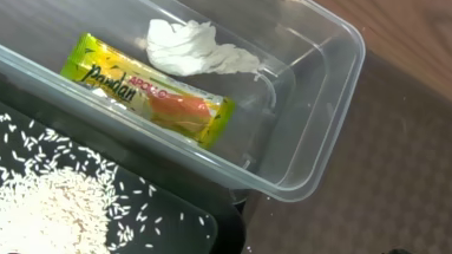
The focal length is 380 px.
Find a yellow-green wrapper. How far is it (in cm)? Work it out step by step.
Location: (190, 111)
Edges: (72, 52), (225, 127)
Apparent size = √((225 − 72)² + (127 − 52)²) = 170 px
True size ≈ 13.5 cm
Distance from the camera = focal length × true size ÷ apparent size = 380 × 13.5 ÷ 170 = 30.2 cm
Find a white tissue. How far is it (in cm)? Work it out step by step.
Location: (184, 52)
Edges: (147, 46), (247, 52)
Apparent size = √((247 − 147)² + (52 − 46)²) = 100 px
True size ≈ 8.5 cm
Distance from the camera = focal length × true size ÷ apparent size = 380 × 8.5 ÷ 100 = 32.3 cm
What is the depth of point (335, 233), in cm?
34.1
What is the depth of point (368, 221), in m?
0.352
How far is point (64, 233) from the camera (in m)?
0.287
